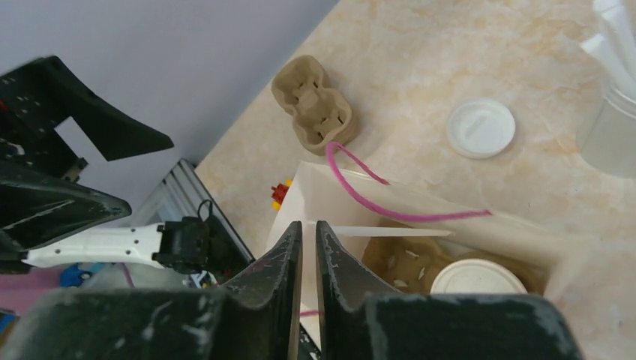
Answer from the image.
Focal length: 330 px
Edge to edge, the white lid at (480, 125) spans 0.09 m.
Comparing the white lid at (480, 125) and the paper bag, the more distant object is the white lid.
